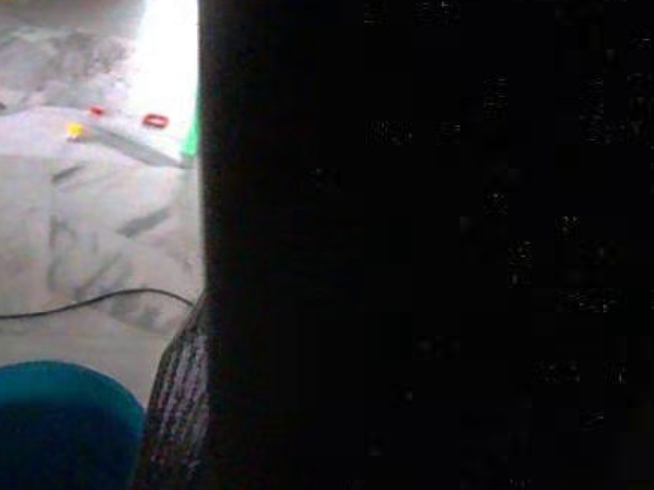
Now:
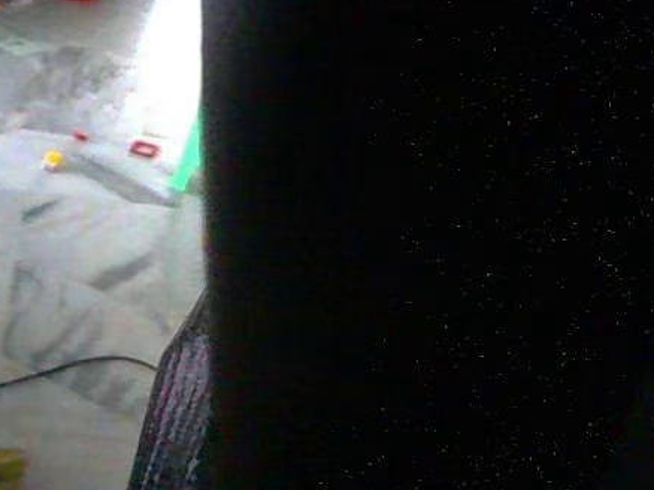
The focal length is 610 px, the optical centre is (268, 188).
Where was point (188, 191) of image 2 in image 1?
[198, 155]
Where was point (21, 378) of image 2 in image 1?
[67, 307]
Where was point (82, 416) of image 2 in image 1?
[121, 334]
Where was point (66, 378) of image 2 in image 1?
[105, 306]
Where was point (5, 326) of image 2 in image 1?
[48, 267]
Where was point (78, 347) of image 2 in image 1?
[112, 282]
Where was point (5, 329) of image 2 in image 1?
[48, 269]
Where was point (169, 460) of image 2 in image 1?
on the gripper
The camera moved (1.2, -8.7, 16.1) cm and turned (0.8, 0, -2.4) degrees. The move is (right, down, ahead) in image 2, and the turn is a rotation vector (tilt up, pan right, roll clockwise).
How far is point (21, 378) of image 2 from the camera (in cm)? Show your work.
Match in image 1: (67, 307)
Lens distortion: small
Without the rotation = (67, 307) rotated by (-0.8, 0, 2.4) degrees = (61, 307)
Disparity in y = 307 - 378 = -71 px
Pixels from centre = 307 - 188 = 119 px
Depth = (focal length * move down - pixels from centre * move ahead) / disparity = (610 * (-8.7) - 119 * 16.1) / (-71) = (-5307 - 1915.9) / (-71) = -7222.9 / (-71) = 101.7 cm
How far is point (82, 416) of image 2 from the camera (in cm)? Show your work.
Match in image 1: (121, 334)
Lens distortion: small
Without the rotation = (121, 334) rotated by (-0.8, 0, 2.4) degrees = (114, 337)
Disparity in y = 337 - 416 = -79 px
Pixels from centre = 337 - 188 = 149 px
Depth = (focal length * move down - pixels from centre * move ahead) / disparity = (610 * (-8.7) - 149 * 16.1) / (-79) = (-5307 - 2398.9) / (-79) = -7705.9 / (-79) = 97.5 cm
